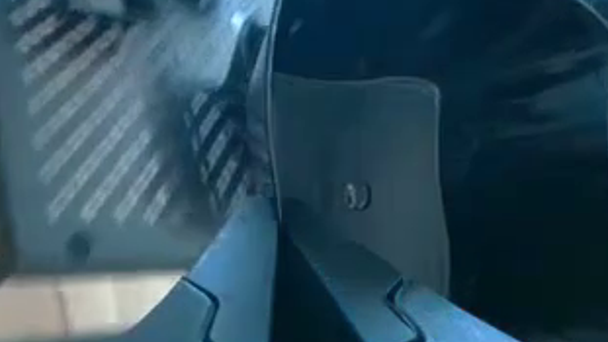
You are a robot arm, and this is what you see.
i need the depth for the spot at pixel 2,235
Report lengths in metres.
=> about 0.220 m
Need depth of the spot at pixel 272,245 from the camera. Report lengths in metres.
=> about 0.086 m
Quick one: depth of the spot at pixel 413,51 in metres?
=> about 0.139 m
